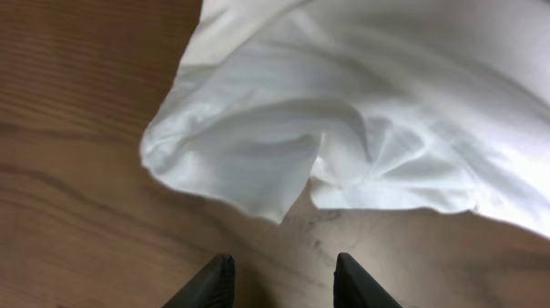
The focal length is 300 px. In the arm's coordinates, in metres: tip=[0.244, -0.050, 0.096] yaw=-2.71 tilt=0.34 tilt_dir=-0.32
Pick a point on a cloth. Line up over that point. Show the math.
Cloth: pixel (389, 99)
Spot straight below the gripper: (317, 183)
Gap right in the image ≈ 0.040 m
Gap up in the image ≈ 0.053 m
Image right, in the arm's axes = (cos(yaw), sin(yaw)) = (cos(-2.71), sin(-2.71)) = (-0.908, -0.418)
Image up, in the arm's axes = (-sin(yaw), cos(yaw)) = (0.418, -0.908)
Move = gap right × image right + gap up × image up = 0.040 × (-0.908, -0.418) + 0.053 × (0.418, -0.908) = (-0.014, -0.065) m
Goal = tip + move = (0.244, -0.050) + (-0.014, -0.065) = (0.230, -0.115) m
Length of the move = √((-0.014)² + (-0.065)²) = 0.066 m
Already lined up (within 0.02 m)? 0.066 ≥ 0.02, so no
